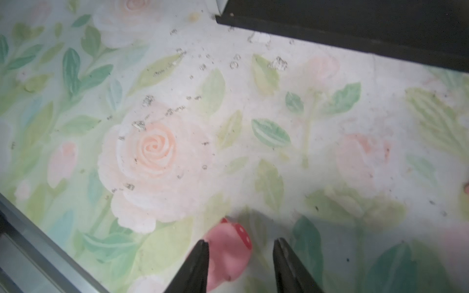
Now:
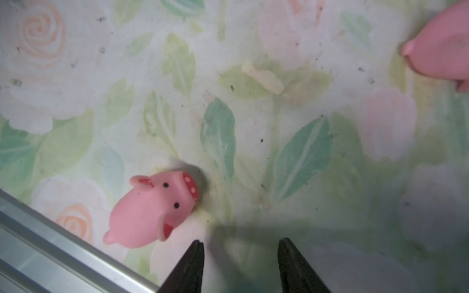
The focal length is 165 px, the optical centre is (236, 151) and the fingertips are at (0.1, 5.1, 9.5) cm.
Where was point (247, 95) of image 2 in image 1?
[331, 216]
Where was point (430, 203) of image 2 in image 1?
out of view
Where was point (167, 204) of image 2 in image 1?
out of view
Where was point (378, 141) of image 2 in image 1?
[462, 272]
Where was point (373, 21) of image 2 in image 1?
[435, 163]
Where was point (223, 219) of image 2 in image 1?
out of view
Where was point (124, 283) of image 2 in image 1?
out of view
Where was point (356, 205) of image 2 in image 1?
out of view
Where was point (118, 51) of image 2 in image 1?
[218, 169]
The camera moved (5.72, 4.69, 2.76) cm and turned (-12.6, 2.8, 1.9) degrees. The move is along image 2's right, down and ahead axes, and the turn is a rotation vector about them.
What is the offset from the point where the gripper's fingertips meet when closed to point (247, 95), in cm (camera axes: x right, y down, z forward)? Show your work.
In image 1: (331, 216)
Lens distortion: small, but non-square pixels can throw off triangulation
Depth ≈ 10.2 cm
Right of the camera ≈ 0.7 cm
Down from the camera ≈ -3.2 cm
From the fingertips = (right, down, depth) − fingertips = (0.7, -3.2, 10.2) − (0.1, 5.1, 9.5) = (0.6, -8.3, 0.7) cm
Between the fingers? no
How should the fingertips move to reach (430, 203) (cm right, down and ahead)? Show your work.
In image 1: out of view, so can't triangulate
Depth ≈ 9.2 cm
Right of the camera ≈ 10.9 cm
Down from the camera ≈ 2.7 cm
From the fingertips = (right, down, depth) − fingertips = (10.9, 2.7, 9.2) − (0.1, 5.1, 9.5) = (10.8, -2.4, -0.3) cm
Between the fingers? no
